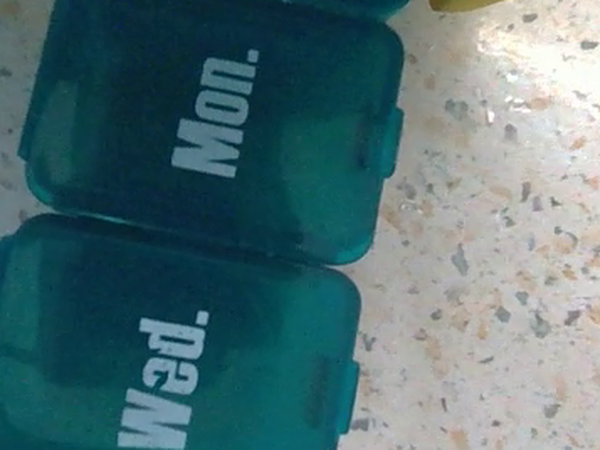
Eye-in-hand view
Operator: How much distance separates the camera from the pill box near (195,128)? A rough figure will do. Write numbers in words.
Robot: Seven centimetres
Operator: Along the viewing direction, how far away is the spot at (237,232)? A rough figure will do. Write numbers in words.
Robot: Seven centimetres
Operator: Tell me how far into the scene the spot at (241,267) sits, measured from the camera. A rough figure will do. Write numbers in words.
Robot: Seven centimetres
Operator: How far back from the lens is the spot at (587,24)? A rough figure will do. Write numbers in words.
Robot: Eleven centimetres
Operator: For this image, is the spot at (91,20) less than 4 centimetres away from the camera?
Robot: No
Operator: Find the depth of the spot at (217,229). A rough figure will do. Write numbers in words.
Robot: Seven centimetres
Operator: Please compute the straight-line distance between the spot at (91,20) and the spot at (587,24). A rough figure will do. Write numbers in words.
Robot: Eight centimetres
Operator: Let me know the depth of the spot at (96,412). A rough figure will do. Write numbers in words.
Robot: Seven centimetres
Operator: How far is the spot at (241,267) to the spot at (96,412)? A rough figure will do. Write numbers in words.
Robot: Two centimetres
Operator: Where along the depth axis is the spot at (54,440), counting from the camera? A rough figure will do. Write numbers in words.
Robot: Seven centimetres
